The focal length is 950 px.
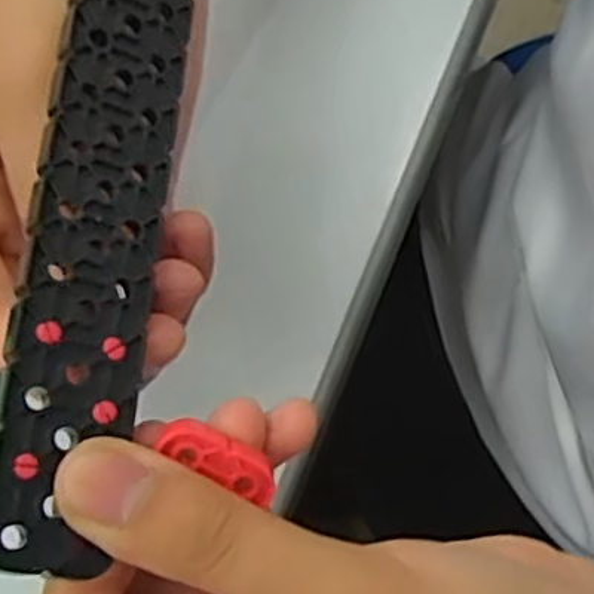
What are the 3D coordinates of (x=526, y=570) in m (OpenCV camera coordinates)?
(0.049, 0.058, 0.194)

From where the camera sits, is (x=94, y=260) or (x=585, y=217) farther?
(x=585, y=217)

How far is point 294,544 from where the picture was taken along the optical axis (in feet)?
0.570

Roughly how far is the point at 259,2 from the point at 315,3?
0.73 inches

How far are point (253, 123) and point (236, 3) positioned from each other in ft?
0.129

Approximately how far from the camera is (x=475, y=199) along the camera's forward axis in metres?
0.413

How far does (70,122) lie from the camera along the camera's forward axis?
19.7 cm

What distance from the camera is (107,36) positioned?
20.7 centimetres

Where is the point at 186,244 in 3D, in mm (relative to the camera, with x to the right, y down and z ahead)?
(-24, -11, 215)

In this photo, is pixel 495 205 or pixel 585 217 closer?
pixel 585 217

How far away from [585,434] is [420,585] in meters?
0.177

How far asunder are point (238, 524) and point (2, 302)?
0.077 metres

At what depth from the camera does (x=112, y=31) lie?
20.8 cm

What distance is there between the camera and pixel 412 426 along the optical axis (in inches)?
19.11

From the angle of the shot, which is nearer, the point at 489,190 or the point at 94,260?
the point at 94,260

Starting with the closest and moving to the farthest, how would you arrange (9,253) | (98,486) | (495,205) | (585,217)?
(98,486) → (9,253) → (585,217) → (495,205)

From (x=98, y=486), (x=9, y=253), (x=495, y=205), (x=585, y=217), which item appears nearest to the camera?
(x=98, y=486)

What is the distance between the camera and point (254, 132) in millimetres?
321

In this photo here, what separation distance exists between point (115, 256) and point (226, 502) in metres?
0.055

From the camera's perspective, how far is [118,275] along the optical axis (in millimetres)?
193

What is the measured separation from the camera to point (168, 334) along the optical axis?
0.201 meters

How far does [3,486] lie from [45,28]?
9.6 centimetres

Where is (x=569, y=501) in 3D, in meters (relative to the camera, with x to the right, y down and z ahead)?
(0.104, 0.078, 0.351)
